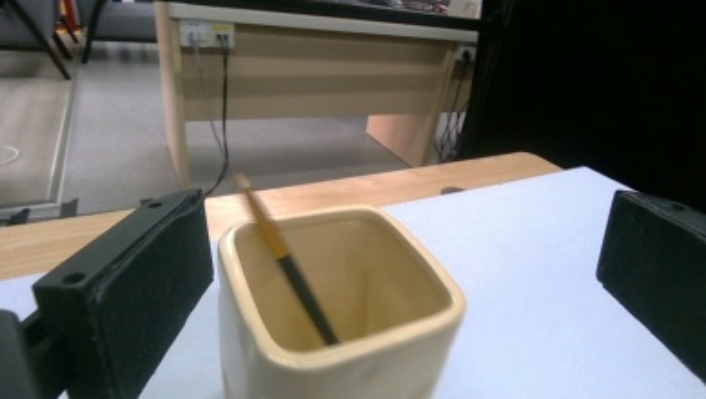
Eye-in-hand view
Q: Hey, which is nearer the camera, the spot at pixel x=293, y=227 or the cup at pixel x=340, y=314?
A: The spot at pixel x=293, y=227
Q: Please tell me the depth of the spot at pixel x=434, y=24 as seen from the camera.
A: 4 feet
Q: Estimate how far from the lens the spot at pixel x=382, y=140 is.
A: 8 feet
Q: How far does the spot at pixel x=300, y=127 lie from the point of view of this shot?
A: 8 feet
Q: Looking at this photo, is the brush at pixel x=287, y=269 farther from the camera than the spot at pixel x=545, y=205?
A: Nope
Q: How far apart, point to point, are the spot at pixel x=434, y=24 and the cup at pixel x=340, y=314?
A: 4 feet
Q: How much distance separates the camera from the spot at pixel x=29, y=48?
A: 9 feet
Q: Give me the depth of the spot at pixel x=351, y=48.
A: 5 feet
